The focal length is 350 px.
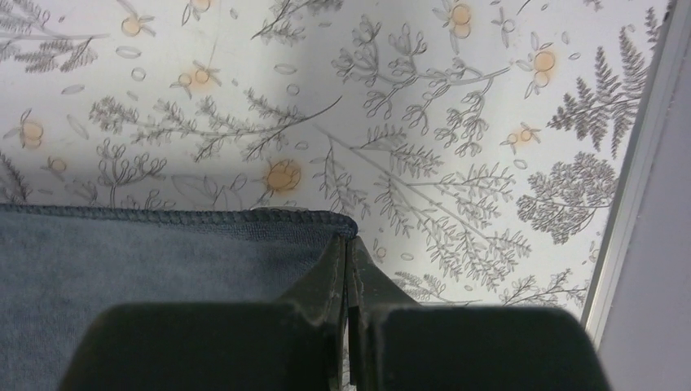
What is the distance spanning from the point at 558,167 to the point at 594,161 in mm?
25

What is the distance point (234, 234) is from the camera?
0.630 feet

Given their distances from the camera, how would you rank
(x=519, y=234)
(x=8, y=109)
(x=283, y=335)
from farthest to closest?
1. (x=519, y=234)
2. (x=8, y=109)
3. (x=283, y=335)

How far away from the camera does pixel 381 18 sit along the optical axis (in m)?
0.191

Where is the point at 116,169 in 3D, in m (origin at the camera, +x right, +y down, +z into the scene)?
(-0.125, -0.016, 0.188)

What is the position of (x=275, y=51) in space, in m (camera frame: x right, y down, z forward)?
(-0.039, -0.079, 0.187)

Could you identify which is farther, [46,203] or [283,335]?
[46,203]

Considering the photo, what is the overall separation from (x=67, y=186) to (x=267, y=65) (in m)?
0.124

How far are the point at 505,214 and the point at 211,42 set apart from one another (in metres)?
0.196

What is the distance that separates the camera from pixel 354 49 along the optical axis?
0.192m

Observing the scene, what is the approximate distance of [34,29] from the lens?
17.1 centimetres

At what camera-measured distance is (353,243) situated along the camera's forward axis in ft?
0.423

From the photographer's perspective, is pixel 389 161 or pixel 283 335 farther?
pixel 389 161

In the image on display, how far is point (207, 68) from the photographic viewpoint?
18.4 centimetres

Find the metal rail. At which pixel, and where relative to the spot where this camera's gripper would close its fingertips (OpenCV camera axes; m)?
[636,187], offset (0.190, -0.025, 0.080)

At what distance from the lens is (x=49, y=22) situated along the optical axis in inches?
6.75

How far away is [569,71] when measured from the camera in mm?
209

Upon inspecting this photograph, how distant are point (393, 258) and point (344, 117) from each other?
8.9 cm
